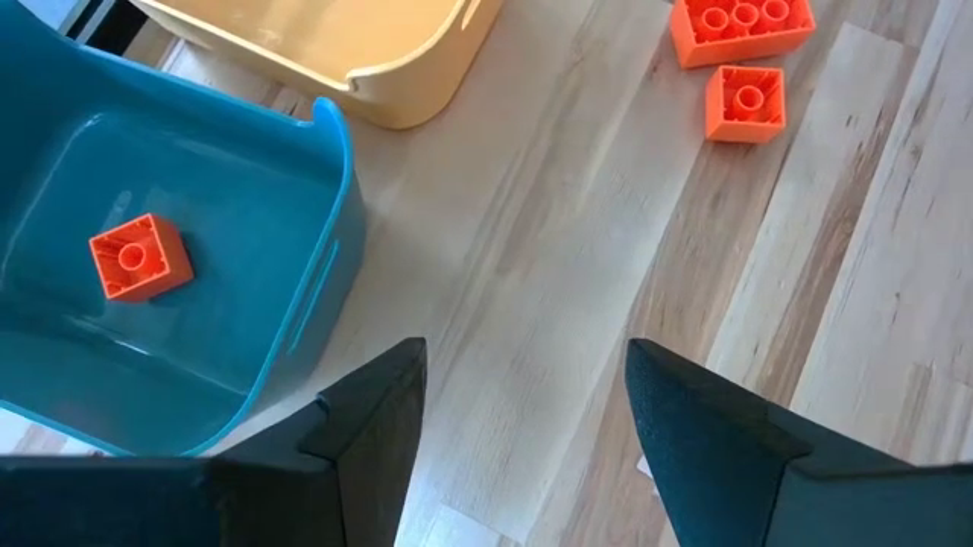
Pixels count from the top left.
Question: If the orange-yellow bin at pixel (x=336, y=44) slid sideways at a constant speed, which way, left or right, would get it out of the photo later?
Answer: right

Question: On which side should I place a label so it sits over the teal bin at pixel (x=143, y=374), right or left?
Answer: left

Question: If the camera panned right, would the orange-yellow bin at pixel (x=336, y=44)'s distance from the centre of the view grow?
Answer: yes

